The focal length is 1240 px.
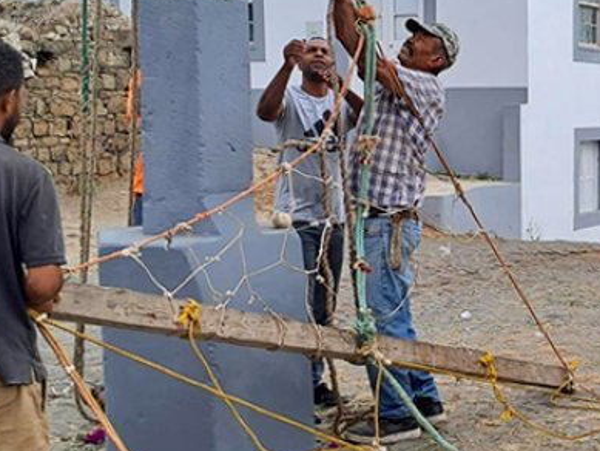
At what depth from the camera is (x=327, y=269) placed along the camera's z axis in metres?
5.78

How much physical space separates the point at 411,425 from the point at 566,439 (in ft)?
2.37

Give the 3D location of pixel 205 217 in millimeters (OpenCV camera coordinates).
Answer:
(-365, -33, 4886)

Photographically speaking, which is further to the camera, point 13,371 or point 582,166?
point 582,166

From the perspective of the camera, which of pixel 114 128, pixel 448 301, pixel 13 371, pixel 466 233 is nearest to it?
pixel 13 371

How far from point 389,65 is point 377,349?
131 cm

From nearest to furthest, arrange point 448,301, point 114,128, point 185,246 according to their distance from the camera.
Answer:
point 185,246
point 448,301
point 114,128

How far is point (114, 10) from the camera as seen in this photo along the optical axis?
17280 mm

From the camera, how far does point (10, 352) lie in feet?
11.4

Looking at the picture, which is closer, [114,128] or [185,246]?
[185,246]

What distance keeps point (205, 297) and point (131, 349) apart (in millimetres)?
385

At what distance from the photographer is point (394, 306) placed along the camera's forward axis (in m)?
5.57

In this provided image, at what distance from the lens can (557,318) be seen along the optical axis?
8815mm

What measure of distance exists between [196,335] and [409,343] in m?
1.13

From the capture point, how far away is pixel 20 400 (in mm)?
3514

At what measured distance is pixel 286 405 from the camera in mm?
5244

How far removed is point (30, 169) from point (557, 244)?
10177mm

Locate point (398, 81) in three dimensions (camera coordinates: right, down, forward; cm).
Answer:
(44, -64, 551)

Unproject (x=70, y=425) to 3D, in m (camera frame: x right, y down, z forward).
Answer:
(-1.14, 1.00, 6.29)

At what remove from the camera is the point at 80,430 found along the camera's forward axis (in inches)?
243

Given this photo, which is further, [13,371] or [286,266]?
[286,266]

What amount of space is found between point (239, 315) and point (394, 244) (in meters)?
1.28

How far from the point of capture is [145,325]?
164 inches
